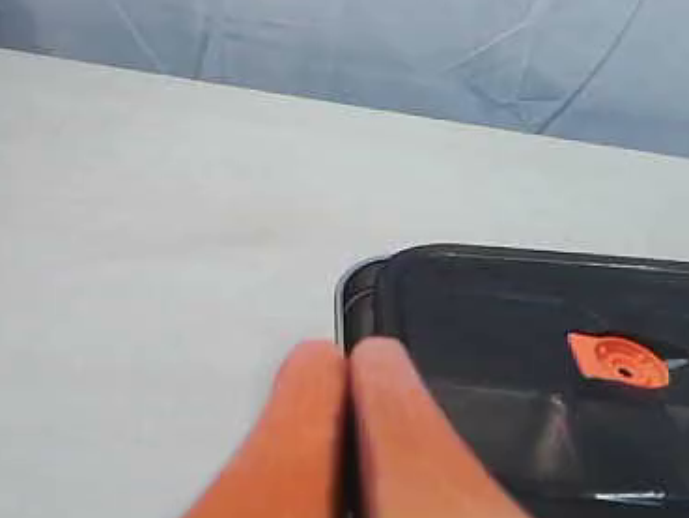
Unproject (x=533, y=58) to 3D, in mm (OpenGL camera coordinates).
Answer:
(156, 165, -750)

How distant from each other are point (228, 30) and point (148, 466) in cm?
45.9

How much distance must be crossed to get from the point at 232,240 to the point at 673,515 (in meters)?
0.295

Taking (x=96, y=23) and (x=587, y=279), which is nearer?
(x=587, y=279)

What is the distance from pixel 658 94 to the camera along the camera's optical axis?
2.495ft

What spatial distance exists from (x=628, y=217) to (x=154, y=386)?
36.1cm

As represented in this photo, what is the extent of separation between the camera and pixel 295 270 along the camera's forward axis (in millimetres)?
512

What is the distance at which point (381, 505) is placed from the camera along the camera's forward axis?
82 millimetres

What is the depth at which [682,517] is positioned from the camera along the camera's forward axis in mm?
302

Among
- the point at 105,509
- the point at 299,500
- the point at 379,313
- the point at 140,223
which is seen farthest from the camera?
the point at 140,223

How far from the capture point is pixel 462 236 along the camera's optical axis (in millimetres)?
572

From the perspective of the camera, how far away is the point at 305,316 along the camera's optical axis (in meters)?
0.477

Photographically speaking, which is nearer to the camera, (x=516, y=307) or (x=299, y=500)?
(x=299, y=500)

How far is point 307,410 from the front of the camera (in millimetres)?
97

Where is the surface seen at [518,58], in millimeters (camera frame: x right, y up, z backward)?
(144, 165, -751)

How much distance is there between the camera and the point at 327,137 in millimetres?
662

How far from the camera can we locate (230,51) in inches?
29.88

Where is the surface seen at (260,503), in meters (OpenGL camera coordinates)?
(-0.007, -0.021, -0.081)

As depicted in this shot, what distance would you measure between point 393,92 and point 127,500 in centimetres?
48.7

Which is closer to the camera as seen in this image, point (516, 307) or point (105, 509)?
point (105, 509)

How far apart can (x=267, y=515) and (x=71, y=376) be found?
14.03 inches

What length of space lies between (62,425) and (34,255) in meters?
0.126

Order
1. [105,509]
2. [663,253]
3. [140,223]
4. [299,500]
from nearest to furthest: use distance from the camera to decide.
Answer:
1. [299,500]
2. [105,509]
3. [140,223]
4. [663,253]
